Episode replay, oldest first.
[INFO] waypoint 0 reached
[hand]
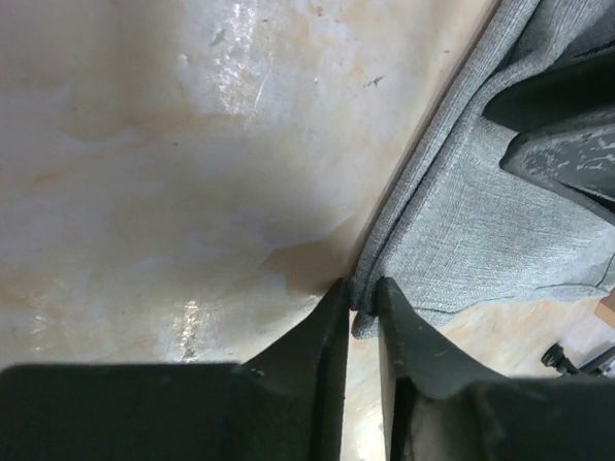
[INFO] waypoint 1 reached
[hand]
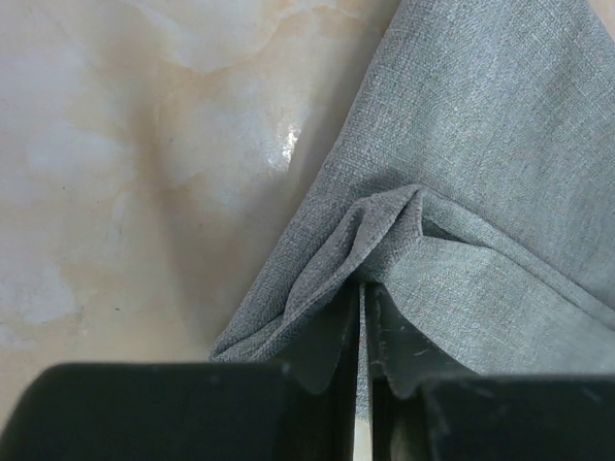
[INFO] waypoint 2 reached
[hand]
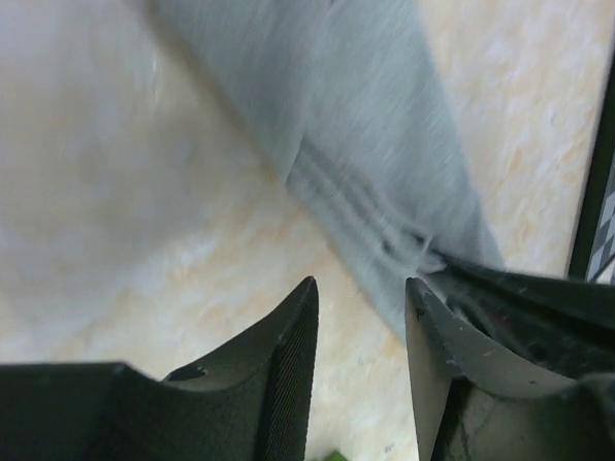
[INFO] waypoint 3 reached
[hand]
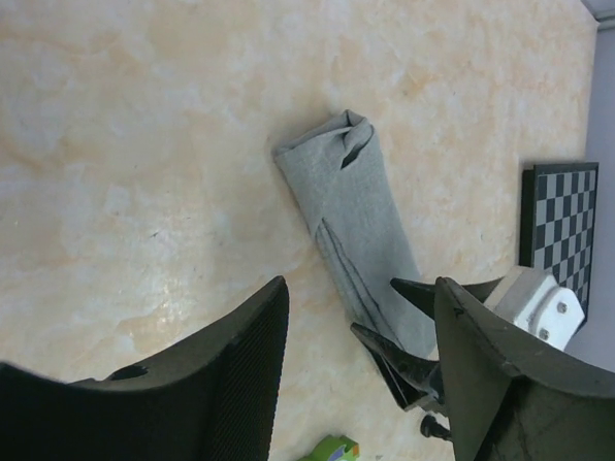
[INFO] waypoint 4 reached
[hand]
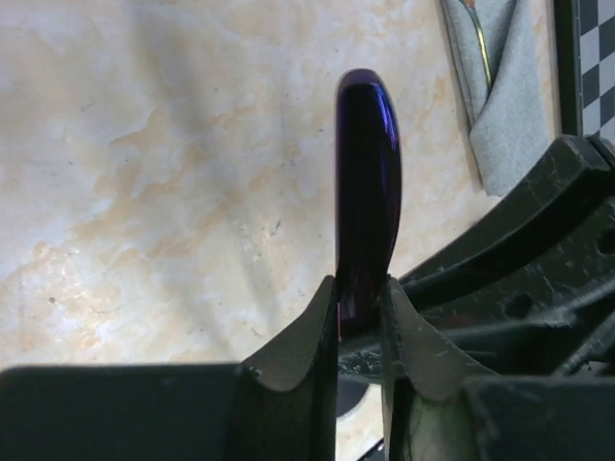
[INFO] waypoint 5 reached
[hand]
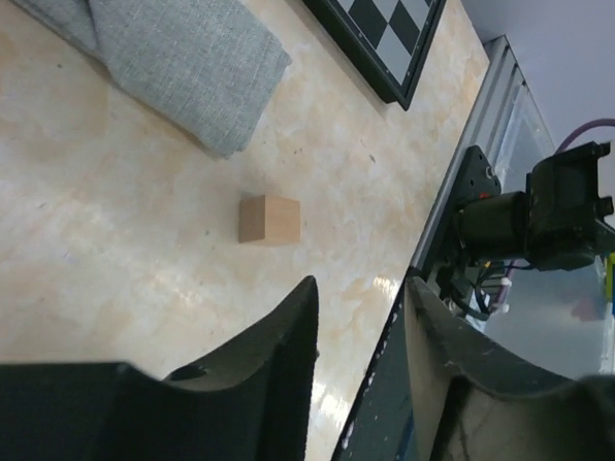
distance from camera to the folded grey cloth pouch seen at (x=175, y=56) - 22.0 centimeters
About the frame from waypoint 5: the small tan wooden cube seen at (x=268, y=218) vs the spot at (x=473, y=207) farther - The spot at (x=473, y=207)
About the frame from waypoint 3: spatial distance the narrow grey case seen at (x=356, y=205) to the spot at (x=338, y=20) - 14.9 centimeters
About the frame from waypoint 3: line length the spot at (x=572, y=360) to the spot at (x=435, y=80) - 41.4 centimeters
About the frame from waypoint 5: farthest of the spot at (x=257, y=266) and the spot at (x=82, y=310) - The spot at (x=257, y=266)
